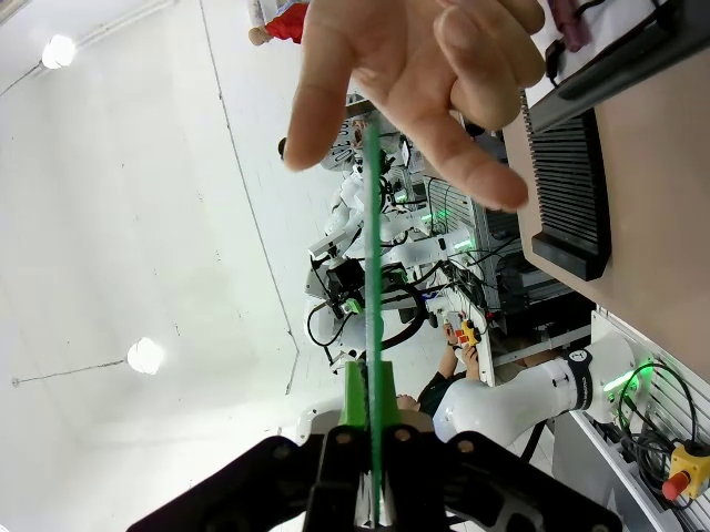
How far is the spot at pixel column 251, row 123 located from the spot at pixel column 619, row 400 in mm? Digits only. 4351
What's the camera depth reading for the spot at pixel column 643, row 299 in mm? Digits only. 424
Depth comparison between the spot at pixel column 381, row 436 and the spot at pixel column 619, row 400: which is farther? spot at pixel column 619, row 400
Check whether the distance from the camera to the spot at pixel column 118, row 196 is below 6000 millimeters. Yes
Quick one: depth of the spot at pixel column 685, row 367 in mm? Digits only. 504
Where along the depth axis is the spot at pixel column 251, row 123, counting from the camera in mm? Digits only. 4155
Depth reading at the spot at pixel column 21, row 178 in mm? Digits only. 3520
